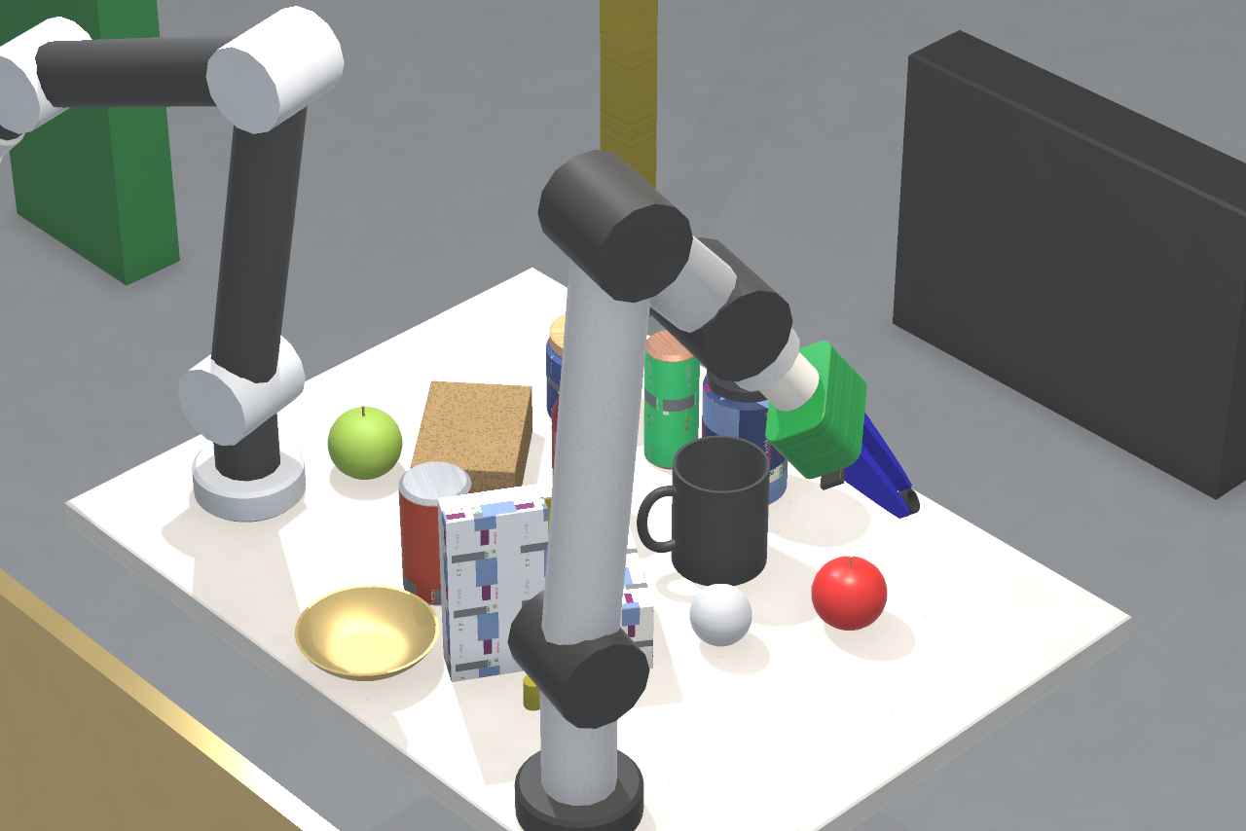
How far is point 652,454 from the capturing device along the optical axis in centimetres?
318.1

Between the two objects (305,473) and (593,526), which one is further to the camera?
(305,473)

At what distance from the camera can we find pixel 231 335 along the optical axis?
9.868ft

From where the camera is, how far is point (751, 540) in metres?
3.017

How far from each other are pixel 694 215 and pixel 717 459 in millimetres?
1704

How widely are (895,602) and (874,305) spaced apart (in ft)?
5.113

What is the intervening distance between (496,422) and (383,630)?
27.6 cm

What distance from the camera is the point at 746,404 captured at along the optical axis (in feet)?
10.038

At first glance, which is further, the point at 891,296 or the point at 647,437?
the point at 891,296

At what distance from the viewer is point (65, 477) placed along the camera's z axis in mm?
4207

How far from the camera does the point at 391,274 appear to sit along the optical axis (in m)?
4.599

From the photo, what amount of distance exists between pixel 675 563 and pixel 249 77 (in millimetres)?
619

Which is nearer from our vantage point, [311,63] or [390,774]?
[311,63]

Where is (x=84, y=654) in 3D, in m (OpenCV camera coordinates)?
(-0.440, 0.195, 2.670)

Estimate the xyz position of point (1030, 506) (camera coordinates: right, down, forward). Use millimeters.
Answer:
(518, 116, 4160)

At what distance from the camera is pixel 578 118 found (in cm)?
495.7

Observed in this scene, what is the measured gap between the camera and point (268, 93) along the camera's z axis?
279.9 centimetres

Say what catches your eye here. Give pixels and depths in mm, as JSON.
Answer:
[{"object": "cap", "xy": [531, 695], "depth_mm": 2882}, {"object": "ball", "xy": [720, 615], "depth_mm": 2929}]
